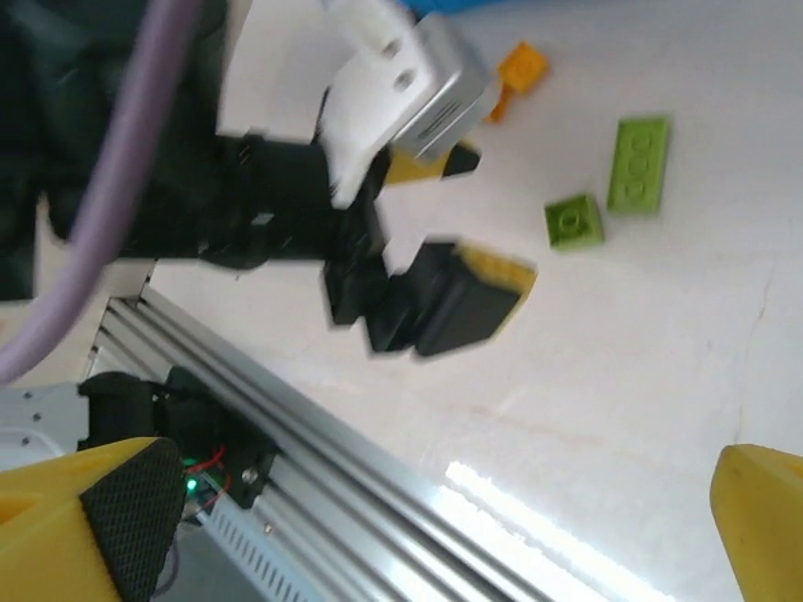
With respect to the green lego @ (642, 138), the fingertips show up on the left side of the frame.
from the camera's view, the green lego @ (642, 138) is, relative to the square orange-yellow brick @ (520, 72), on the right.
